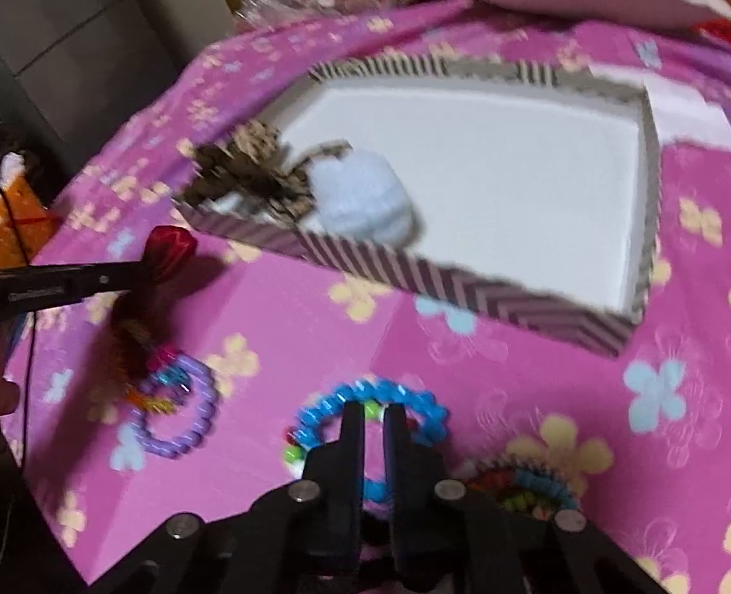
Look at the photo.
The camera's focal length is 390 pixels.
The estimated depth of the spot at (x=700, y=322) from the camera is 14.8 cm.
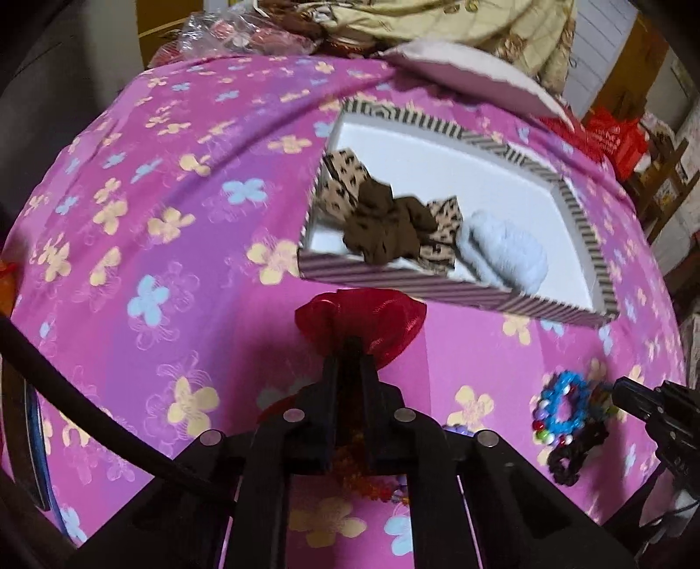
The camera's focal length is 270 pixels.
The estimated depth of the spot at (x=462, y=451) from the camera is 6.3 cm.
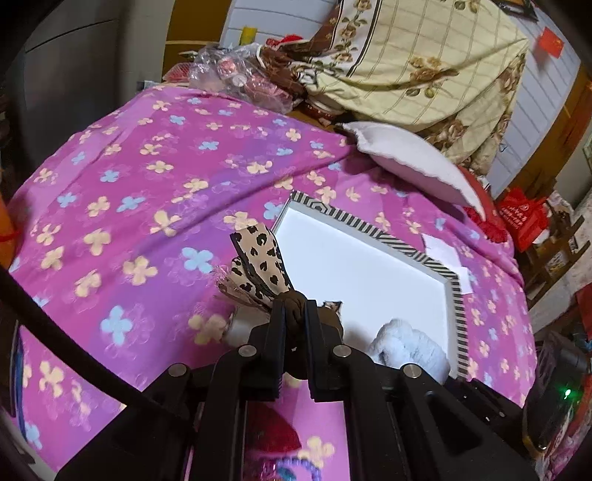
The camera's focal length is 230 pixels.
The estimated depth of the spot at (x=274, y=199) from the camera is 35.0 cm.
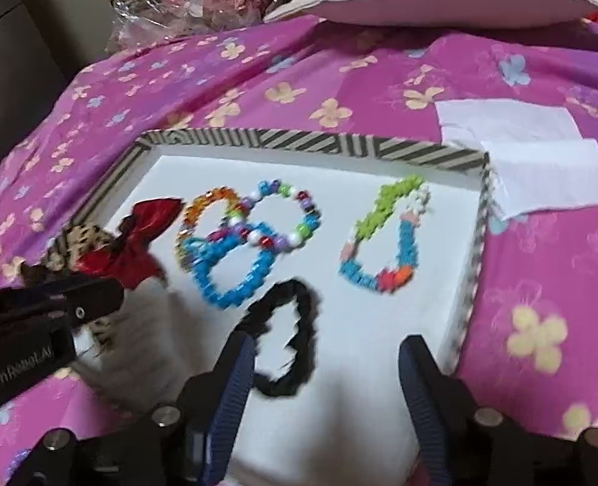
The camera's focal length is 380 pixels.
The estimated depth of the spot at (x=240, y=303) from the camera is 24.3 cm.
